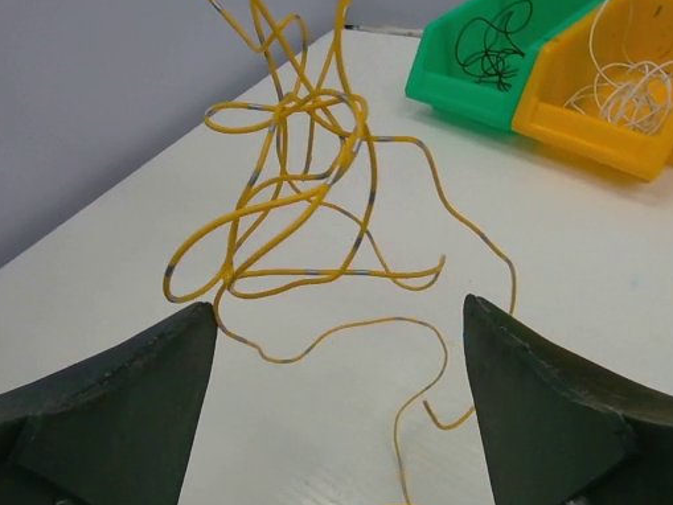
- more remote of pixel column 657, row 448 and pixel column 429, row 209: pixel column 429, row 209
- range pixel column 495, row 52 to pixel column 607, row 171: 19 centimetres
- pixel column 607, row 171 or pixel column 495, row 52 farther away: pixel column 495, row 52
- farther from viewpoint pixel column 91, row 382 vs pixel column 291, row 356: pixel column 291, row 356
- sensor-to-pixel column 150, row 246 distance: 46 centimetres
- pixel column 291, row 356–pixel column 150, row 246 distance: 19 centimetres
